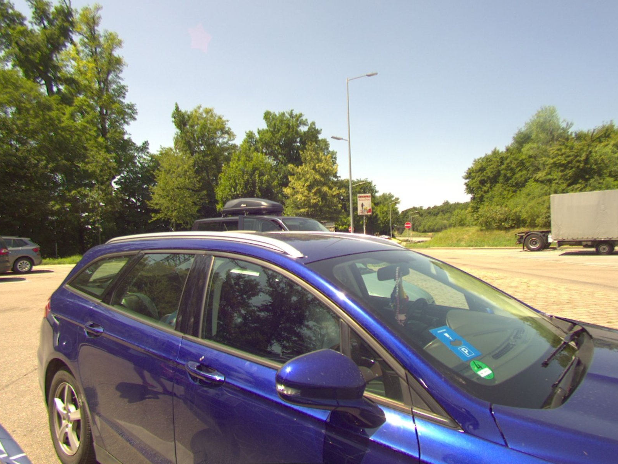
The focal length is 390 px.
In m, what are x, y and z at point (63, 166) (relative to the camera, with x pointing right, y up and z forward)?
(-16.33, 4.24, 24.86)

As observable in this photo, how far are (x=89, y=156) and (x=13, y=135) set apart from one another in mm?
4919

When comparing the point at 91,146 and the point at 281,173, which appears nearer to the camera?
the point at 91,146

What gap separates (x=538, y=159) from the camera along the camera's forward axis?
40656mm

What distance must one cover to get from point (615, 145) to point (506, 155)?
35.0ft

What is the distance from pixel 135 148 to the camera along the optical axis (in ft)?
139

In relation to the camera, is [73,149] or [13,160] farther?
[73,149]

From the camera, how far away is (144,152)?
4248cm

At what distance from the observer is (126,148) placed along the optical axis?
36.2 meters

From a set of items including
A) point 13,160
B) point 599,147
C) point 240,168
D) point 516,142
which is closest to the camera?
point 13,160

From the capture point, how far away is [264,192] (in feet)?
117

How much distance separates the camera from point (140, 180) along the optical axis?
3779 cm

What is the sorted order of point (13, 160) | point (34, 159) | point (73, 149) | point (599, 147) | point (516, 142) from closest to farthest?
point (13, 160) < point (34, 159) < point (73, 149) < point (599, 147) < point (516, 142)

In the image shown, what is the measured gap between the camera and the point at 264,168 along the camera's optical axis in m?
36.6

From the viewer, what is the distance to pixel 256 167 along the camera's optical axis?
35.8 m

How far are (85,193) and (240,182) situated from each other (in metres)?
12.9

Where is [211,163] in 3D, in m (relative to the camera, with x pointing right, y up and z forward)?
(-13.48, 9.14, 52.34)

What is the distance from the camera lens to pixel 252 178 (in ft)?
114

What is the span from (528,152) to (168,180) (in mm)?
38279

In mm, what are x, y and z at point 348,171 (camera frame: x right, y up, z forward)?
(2761, 4123, 27178)

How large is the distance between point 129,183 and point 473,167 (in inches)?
1587

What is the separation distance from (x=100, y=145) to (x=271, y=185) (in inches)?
593

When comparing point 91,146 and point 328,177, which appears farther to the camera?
point 91,146
